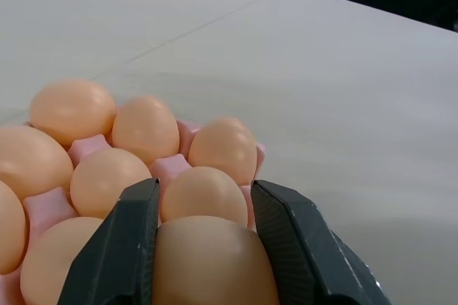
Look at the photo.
Prompt: Grasp planning: width of the smooth pale-orange egg at (72, 110), in centimetres?
Response: 4.5

Prompt: What's the z-distance of the smooth pale-orange egg at (72, 110) from the camera, in centimetres?
Response: 18.0

